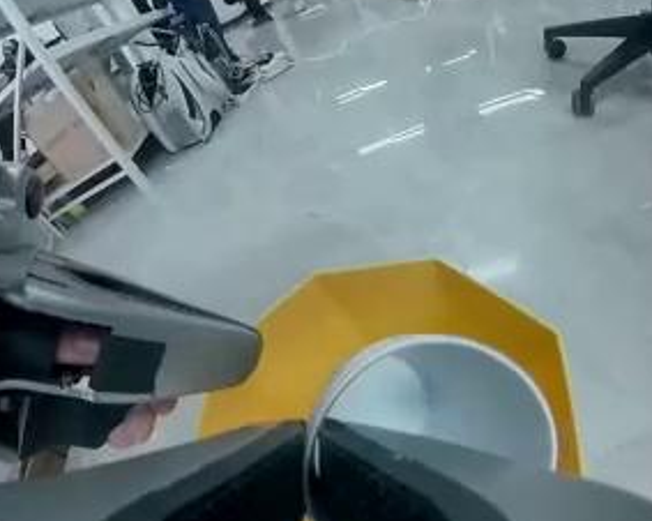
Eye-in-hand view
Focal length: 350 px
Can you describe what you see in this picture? A gripper is holding the rim of a white, round container above a yellow, angular-sided container on a shiny grey floor, with shelving and part of a wheeled chair in the background.
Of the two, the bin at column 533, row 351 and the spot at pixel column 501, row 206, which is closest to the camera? the bin at column 533, row 351
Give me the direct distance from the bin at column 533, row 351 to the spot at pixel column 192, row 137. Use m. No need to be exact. 1.53 m
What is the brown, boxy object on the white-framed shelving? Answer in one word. Box
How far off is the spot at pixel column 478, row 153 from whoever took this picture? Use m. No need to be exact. 0.72 m
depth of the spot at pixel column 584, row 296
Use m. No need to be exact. 0.44 m
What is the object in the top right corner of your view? It is the wheeled base of an office chair.
